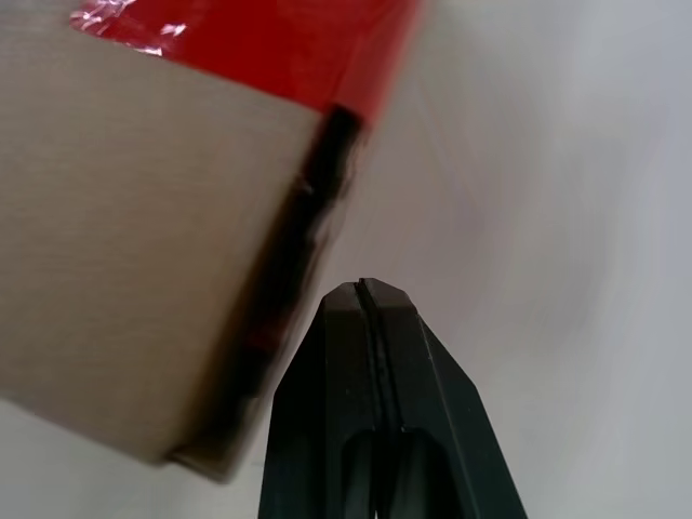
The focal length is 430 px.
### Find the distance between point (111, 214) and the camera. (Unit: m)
0.071

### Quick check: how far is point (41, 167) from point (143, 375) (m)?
0.041

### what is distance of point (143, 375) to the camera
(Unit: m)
0.063

